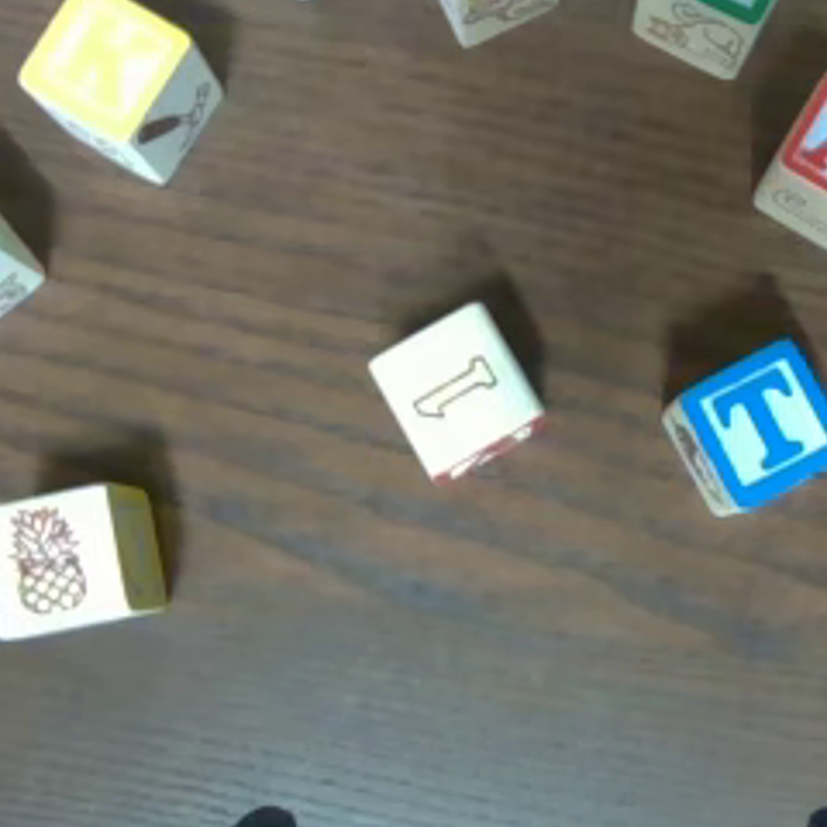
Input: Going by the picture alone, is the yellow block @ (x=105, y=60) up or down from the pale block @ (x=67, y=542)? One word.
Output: Up.
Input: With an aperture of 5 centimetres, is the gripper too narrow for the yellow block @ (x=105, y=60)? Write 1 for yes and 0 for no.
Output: 0
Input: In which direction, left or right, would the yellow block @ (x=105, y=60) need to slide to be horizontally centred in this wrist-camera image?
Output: Right.
